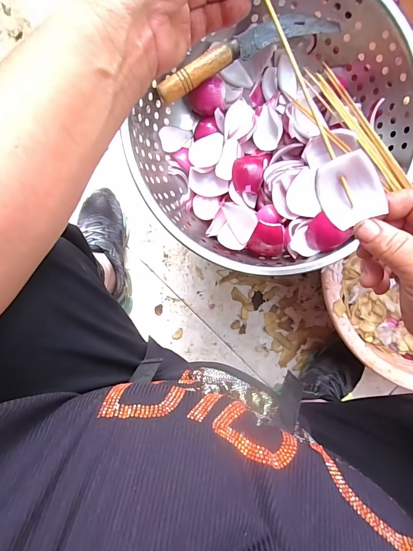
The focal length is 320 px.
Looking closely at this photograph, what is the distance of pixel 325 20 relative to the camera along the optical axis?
0.377 meters

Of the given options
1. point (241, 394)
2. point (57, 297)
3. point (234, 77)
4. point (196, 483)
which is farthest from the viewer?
point (234, 77)

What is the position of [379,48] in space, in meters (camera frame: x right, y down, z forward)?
(0.201, -0.264, 0.370)

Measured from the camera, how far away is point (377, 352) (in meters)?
0.590

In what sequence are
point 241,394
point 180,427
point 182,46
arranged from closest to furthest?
1. point 180,427
2. point 182,46
3. point 241,394

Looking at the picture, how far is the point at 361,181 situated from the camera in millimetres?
231

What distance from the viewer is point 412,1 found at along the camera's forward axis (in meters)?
0.407

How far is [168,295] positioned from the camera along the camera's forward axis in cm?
68.5

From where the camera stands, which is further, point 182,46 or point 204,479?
point 182,46

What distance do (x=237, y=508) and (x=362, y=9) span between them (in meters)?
0.490

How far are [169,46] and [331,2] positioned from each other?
278 mm

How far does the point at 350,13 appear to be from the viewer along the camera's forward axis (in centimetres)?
36.6

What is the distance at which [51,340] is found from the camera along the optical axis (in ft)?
0.882

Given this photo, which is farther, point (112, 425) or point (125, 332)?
point (125, 332)

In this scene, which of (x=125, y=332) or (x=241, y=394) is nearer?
(x=241, y=394)

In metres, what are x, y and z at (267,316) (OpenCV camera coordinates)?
(0.131, 0.089, 0.683)

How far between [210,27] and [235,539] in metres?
0.334

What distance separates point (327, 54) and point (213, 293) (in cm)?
44.7

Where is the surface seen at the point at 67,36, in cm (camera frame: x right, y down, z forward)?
(-7.6, -13.1, 17.3)

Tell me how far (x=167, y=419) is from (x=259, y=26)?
0.425 m

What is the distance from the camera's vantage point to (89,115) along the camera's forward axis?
0.190 meters

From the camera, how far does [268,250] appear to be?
0.382 meters

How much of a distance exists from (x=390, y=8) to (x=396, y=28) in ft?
0.068
